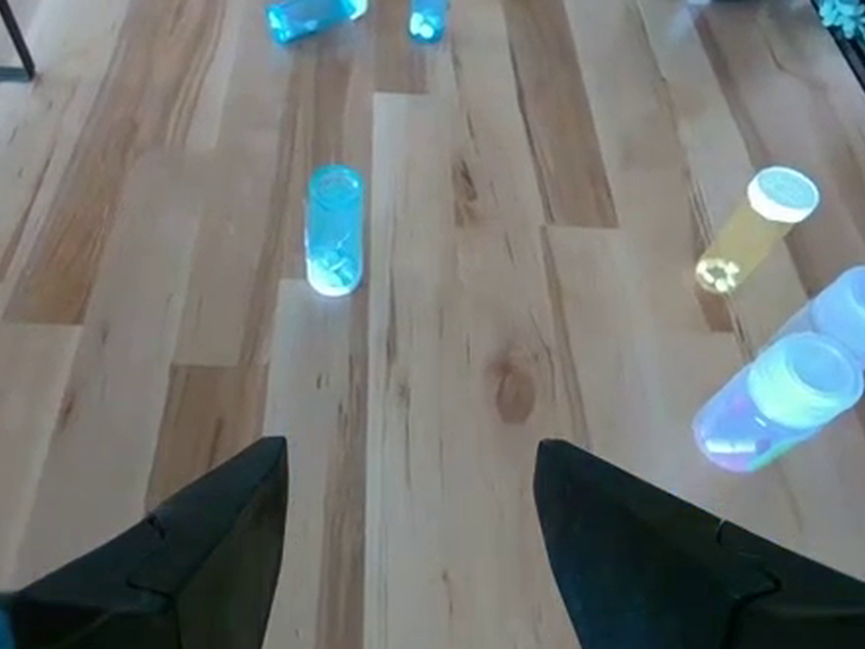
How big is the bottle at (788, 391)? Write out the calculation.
Physical span ≈ 6.6 cm
Edge pixels: (704, 454), (845, 351)
Span in the image = √((845 − 704)² + (454 − 351)²) = 175 px
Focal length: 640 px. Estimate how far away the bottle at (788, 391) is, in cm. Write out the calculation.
Distance from the camera = focal length × physical span / span in the image = 640 × 6.6 / 175 = 24.1 cm
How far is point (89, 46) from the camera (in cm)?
39.6
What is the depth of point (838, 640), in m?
0.049
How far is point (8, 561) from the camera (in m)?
0.234
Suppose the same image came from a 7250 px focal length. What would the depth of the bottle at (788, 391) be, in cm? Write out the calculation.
Distance from the camera = focal length × physical span / span in the image = 7250 × 6.6 / 175 = 273.4 cm
